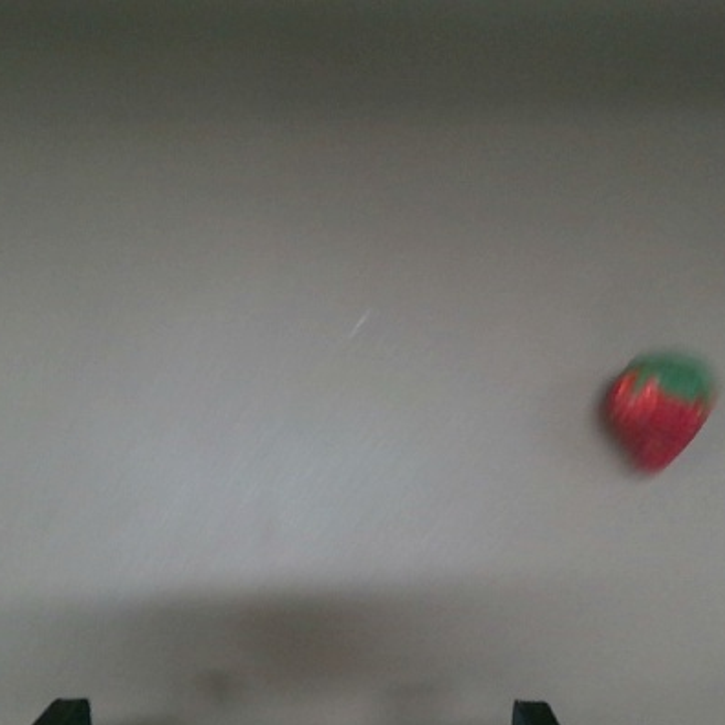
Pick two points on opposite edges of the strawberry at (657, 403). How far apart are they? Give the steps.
Actual size: about 2.9 cm
Edges: (623, 373), (693, 435)
Size in the image = sqrt((693 - 623)^2 + (435 - 373)^2) = 94 px
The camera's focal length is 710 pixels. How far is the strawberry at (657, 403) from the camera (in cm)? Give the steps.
Depth = focal length * actual size / size in the image = 710 * 2.9 / 94 = 21.9 cm
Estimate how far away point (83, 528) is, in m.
0.218
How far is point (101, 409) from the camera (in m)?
0.223
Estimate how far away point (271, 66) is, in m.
0.244
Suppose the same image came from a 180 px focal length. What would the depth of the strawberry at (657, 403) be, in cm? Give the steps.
Depth = focal length * actual size / size in the image = 180 * 2.9 / 94 = 5.6 cm
